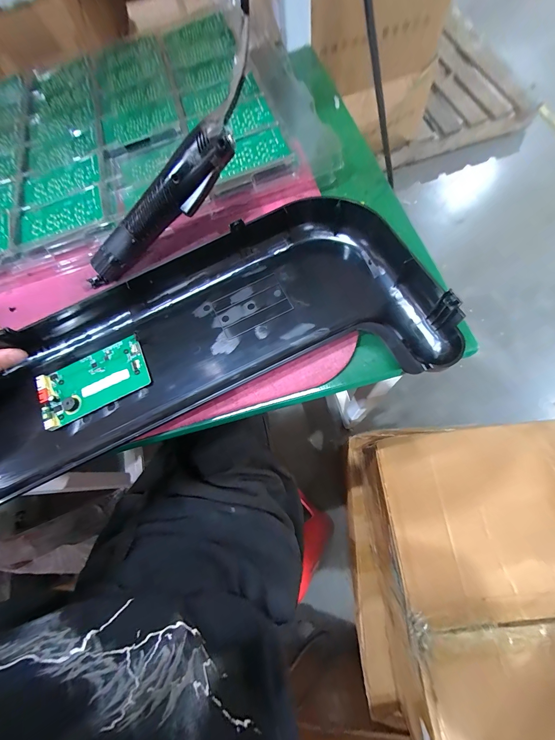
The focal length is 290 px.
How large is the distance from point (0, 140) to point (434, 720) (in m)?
1.00

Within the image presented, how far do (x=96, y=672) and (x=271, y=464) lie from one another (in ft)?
0.88

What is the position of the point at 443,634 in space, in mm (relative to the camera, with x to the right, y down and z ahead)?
(226, 360, 392)

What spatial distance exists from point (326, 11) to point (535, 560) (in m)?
1.35

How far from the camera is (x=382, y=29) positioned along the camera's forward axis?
2.818 ft

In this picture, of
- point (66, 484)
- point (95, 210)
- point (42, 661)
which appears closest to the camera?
point (42, 661)

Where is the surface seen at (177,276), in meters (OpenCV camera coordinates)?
(-0.103, -0.097, 0.298)

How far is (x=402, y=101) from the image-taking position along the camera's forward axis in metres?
1.04

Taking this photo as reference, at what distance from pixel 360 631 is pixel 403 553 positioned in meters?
0.34

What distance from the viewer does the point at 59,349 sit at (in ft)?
0.99

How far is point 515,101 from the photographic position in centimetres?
119.1

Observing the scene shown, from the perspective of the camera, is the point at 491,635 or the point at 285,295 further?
the point at 491,635

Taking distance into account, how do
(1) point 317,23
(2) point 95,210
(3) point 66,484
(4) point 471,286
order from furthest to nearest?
1. (4) point 471,286
2. (1) point 317,23
3. (3) point 66,484
4. (2) point 95,210

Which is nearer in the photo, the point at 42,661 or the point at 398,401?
the point at 42,661

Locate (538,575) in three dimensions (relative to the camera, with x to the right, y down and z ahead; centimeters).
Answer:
(37.4, 29.5, 41.3)

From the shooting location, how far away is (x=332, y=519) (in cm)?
92.1

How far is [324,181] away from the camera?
0.35 m

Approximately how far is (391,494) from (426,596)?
0.440ft

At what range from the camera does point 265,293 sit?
30.6cm

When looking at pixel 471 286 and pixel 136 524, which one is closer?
pixel 136 524

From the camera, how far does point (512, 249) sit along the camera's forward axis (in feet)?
3.83

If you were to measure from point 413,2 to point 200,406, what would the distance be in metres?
1.29

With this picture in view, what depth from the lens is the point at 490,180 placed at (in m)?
1.29
